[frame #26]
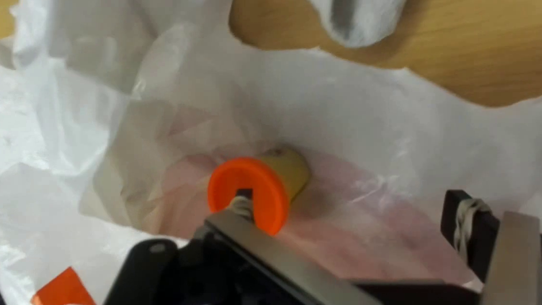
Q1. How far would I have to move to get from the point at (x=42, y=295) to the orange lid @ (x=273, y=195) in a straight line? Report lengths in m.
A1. 0.142

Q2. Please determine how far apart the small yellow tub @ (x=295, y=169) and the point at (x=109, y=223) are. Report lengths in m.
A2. 0.110

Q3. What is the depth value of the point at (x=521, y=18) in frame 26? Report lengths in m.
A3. 0.156

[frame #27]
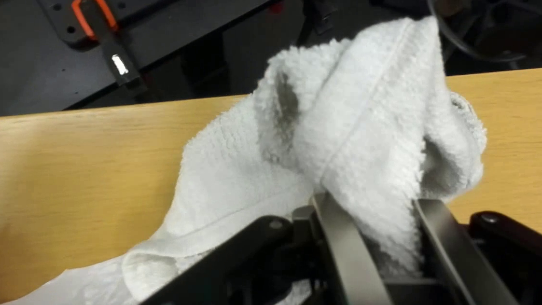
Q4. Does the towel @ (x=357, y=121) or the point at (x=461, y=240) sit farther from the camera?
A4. towel @ (x=357, y=121)

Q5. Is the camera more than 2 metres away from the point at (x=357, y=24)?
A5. no

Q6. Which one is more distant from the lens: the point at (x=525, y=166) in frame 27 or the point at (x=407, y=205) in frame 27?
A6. point at (x=525, y=166) in frame 27

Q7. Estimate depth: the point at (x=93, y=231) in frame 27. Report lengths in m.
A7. 0.278

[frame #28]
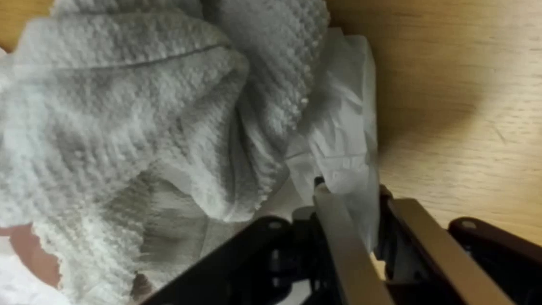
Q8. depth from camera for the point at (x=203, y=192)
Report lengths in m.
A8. 0.135

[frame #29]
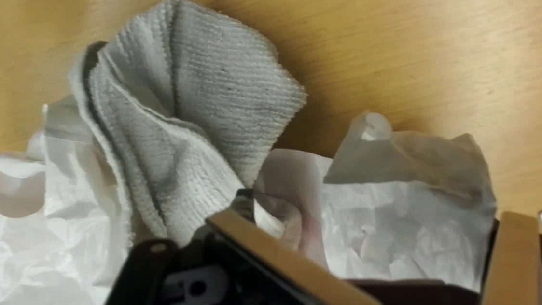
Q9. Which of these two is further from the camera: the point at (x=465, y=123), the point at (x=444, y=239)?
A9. point at (x=465, y=123)

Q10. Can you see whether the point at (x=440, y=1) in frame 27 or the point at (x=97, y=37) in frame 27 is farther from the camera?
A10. point at (x=440, y=1) in frame 27

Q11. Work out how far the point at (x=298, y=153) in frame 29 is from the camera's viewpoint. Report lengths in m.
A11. 0.292

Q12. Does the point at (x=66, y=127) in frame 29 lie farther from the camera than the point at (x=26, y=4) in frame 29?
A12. no

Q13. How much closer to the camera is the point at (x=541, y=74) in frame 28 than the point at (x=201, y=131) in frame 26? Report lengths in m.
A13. 0.098

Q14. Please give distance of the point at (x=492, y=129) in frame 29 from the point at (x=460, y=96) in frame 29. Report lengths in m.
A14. 0.037

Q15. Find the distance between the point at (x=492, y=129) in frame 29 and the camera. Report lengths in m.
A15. 0.270

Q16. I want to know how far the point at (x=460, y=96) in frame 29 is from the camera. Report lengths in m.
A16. 0.264

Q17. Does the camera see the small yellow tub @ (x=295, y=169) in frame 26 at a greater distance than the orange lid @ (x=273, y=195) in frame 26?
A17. yes

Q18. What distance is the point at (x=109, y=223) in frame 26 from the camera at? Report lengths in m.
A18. 0.204

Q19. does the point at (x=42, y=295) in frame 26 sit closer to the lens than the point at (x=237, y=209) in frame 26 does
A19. no

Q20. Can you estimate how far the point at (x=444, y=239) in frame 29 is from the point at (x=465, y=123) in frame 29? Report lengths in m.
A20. 0.167

